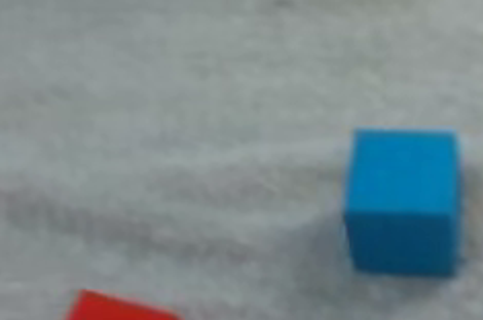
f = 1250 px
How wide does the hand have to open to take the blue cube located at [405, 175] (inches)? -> 1.6 inches or so.
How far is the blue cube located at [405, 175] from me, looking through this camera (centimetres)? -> 46.1 centimetres.
